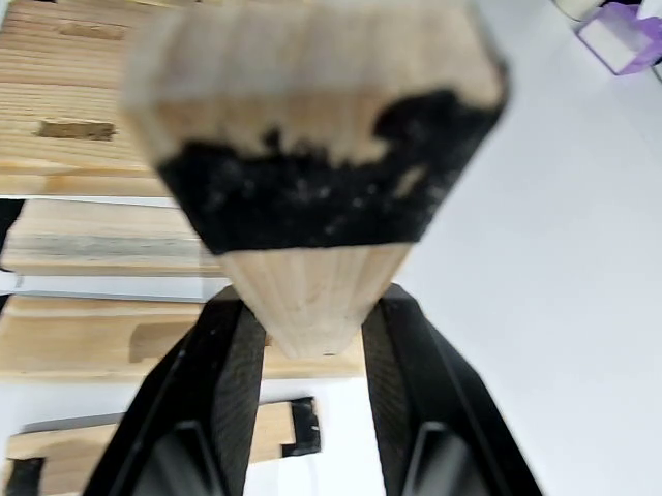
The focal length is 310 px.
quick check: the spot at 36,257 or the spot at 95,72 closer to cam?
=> The spot at 36,257.
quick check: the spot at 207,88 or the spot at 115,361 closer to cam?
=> The spot at 207,88.
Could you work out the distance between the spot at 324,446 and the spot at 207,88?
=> 6.7 in.
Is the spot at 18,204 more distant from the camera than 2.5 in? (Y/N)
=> Y.
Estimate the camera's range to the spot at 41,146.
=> 6.2 in.
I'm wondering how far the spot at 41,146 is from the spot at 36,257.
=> 2.2 in.
